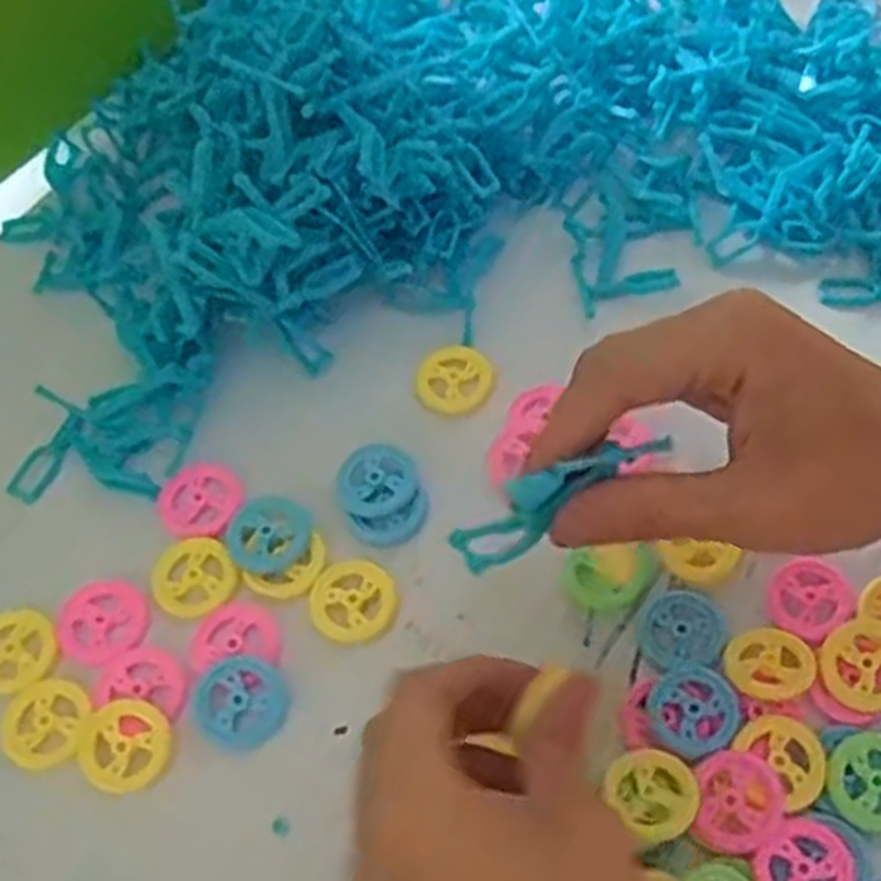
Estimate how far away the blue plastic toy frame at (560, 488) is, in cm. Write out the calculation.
Edge pixels: (474, 574), (654, 439)
True size ≈ 6.1 cm
Apparent size = √((654 - 474)² + (574 - 439)²) = 225 px
Focal length ≈ 1040 px
Depth = focal length · true size / apparent size = 1040 · 6.1 / 225 = 28.2 cm
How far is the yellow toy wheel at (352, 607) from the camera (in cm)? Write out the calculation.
Edge pixels: (306, 602), (399, 602)
True size ≈ 3.3 cm
Apparent size = 399 - 306 = 93 px
Depth = focal length · true size / apparent size = 1040 · 3.3 / 93 = 36.9 cm
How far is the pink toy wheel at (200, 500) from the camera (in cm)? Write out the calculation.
Edge pixels: (156, 498), (245, 498)
True size ≈ 3.3 cm
Apparent size = 245 - 156 = 89 px
Depth = focal length · true size / apparent size = 1040 · 3.3 / 89 = 38.6 cm
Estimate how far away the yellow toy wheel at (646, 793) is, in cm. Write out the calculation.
Edge pixels: (652, 748), (652, 849)
True size ≈ 3.1 cm
Apparent size = 849 - 748 = 101 px
Depth = focal length · true size / apparent size = 1040 · 3.1 / 101 = 31.9 cm
